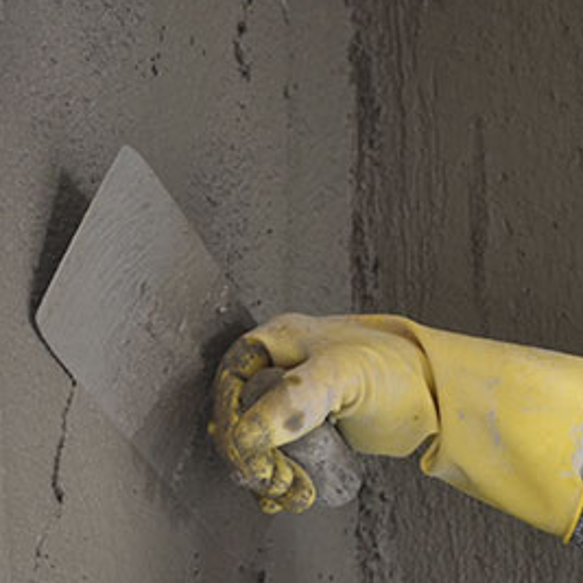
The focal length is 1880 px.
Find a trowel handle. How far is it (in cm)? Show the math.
Pixel: (315, 450)
Opposite edges: (256, 374), (352, 496)
Span in pixels = sqrt((352 - 256)^2 + (496 - 374)^2) = 155 px
Actual span ≈ 9.0 cm
Distance = focal length * actual span / span in pixels = 1880 * 9.0 / 155 = 109.2 cm
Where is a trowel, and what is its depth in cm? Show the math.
Pixel: (162, 335)
Opposite edges: (88, 212), (328, 505)
Span in pixels = sqrt((328 - 88)^2 + (505 - 212)^2) = 379 px
Actual span ≈ 21.4 cm
Distance = focal length * actual span / span in pixels = 1880 * 21.4 / 379 = 106.2 cm
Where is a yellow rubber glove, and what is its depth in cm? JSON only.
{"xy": [413, 407], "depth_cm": 108.9}
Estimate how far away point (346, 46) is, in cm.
131.5
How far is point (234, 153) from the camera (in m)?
1.20
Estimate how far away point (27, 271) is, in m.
0.99
